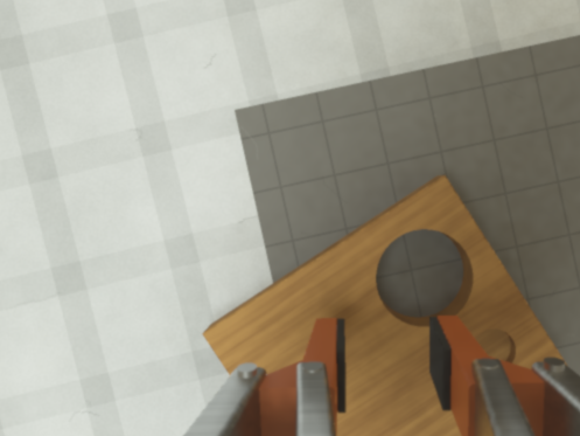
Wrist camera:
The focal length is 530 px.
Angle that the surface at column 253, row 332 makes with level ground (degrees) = 0
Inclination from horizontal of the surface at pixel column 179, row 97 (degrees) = 0
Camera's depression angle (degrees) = 85
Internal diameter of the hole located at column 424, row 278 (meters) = 0.034
